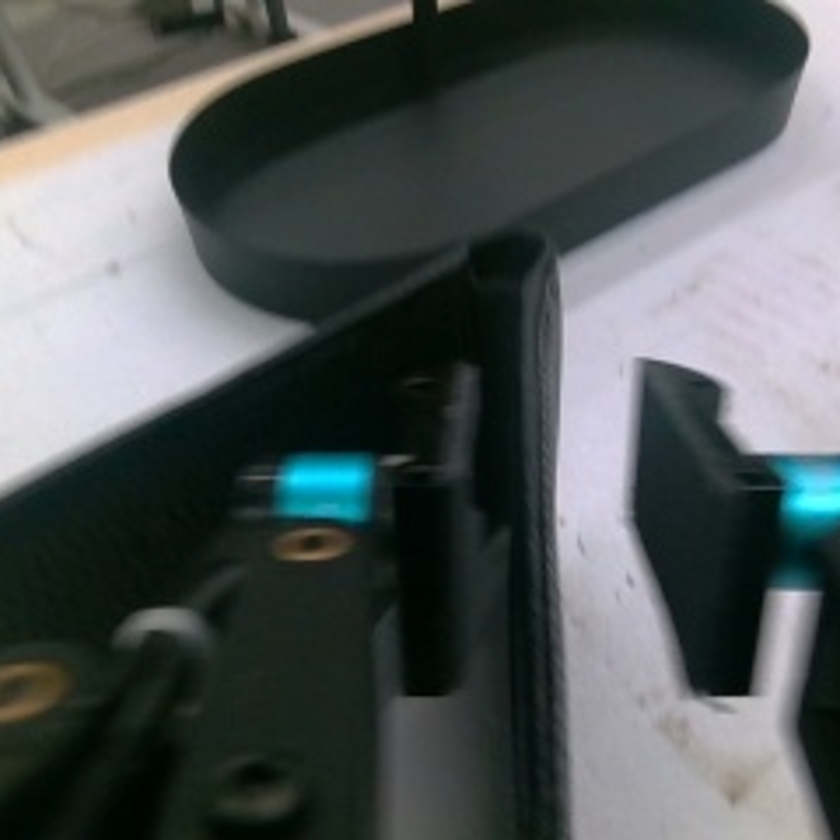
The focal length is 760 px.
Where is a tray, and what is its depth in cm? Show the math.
Location: (509, 113)
Edge pixels: (188, 210), (804, 37)
Apparent span = sqrt((804 - 188)^2 + (210 - 37)^2) = 640 px
True span ≈ 28.4 cm
Depth = focal length * true span / apparent span = 760 * 28.4 / 640 = 33.7 cm
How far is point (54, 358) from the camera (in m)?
0.263
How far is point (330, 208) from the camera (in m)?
0.314
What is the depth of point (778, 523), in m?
0.080
